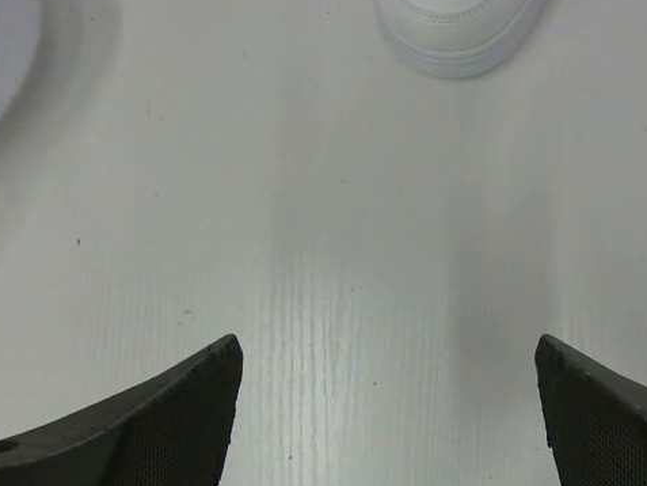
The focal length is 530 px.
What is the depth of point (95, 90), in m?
0.316
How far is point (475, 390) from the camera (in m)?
0.265
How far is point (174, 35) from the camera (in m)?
0.309
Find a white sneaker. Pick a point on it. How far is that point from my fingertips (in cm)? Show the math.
Where the fingertips would meet: at (385, 348), depth ≈ 14.9 cm
White sneaker: at (456, 7), depth ≈ 23.1 cm
Ahead = object depth - fingertip depth = 23.1 - 14.9 = 8.2 cm
Right of the fingertips ≈ 3.0 cm
Down from the fingertips ≈ -13.7 cm
Total distance = √(ahead² + right² + down²) = √(8.2² + 3.0² + (-13.7)²) = 16.2 cm
